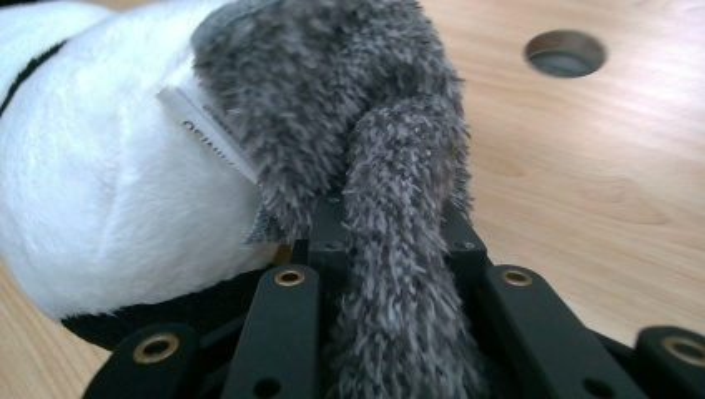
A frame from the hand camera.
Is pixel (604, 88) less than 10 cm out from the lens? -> Nope
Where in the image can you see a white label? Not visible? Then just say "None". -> (208, 133)
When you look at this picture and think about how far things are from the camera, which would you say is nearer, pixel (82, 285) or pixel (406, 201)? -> Pixel (406, 201)
